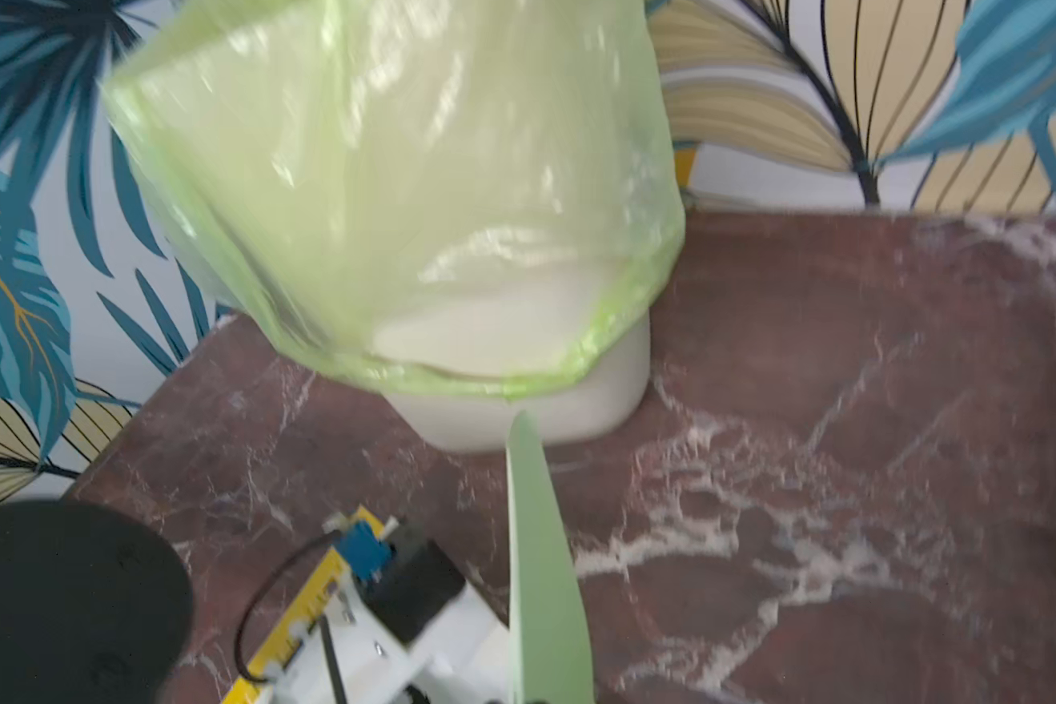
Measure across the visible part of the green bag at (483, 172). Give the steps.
Real size: about 21.5 cm
Opposite edges: (138, 172), (673, 172)
Size in pixels = 673 - 138 = 535 px
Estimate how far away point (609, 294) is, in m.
0.263
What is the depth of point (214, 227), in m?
0.232
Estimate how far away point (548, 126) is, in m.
0.185
